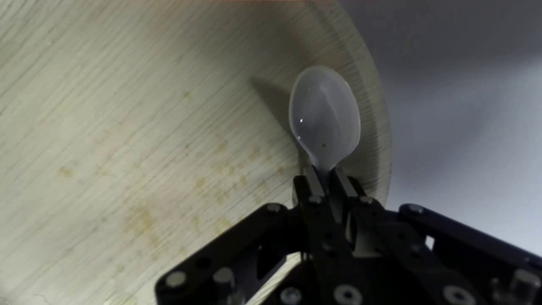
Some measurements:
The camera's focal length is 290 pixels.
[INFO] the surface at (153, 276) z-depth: 19.1 cm
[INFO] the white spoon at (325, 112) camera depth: 16.4 cm
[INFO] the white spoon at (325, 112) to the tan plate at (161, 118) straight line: 9.8 cm
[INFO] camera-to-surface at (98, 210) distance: 18.5 cm
